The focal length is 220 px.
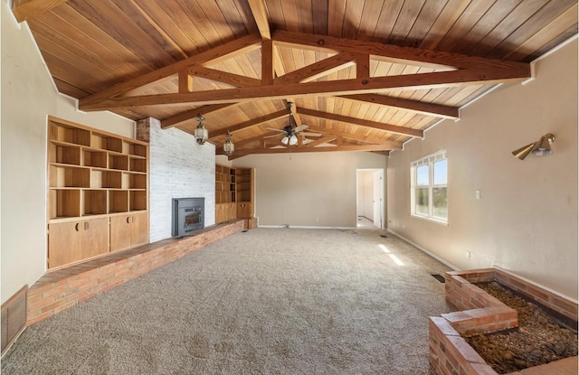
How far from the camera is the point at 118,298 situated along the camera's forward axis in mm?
2699

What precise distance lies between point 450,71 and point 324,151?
4348 mm

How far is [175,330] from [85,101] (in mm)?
3469

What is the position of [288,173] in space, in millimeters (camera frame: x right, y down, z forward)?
(-51, -511, 8156)

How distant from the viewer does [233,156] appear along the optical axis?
784cm

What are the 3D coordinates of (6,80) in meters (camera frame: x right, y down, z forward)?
(-2.42, -0.91, 1.85)

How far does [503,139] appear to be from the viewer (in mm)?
2652

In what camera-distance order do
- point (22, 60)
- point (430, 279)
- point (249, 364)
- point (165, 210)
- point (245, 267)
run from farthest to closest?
1. point (165, 210)
2. point (245, 267)
3. point (430, 279)
4. point (22, 60)
5. point (249, 364)

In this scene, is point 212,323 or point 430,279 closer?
point 212,323

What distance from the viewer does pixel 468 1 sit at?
1.77 meters

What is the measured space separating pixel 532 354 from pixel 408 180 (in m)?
4.52

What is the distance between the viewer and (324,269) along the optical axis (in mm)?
3705

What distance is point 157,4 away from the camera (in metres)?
2.06

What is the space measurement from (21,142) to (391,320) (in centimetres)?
408

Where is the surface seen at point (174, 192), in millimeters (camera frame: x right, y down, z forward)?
(-2669, 126, 5016)

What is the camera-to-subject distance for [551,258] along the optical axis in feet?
6.86

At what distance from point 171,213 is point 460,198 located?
18.4 ft

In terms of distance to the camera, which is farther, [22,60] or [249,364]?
[22,60]

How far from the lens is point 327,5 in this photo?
2.10 metres

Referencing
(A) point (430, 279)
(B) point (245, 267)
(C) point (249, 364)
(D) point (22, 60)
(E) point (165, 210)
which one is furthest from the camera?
(E) point (165, 210)

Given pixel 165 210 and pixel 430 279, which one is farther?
pixel 165 210

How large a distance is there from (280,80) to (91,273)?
3.42 m

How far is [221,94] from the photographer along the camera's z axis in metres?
2.80
